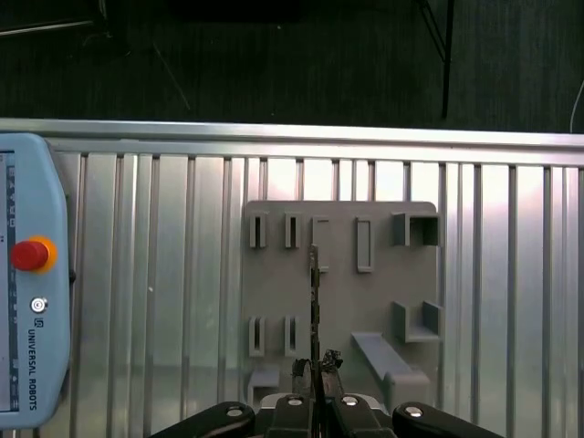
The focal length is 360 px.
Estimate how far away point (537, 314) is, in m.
0.40
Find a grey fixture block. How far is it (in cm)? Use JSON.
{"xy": [416, 323], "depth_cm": 38.3}
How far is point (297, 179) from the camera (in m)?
0.40
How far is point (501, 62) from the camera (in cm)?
123.0
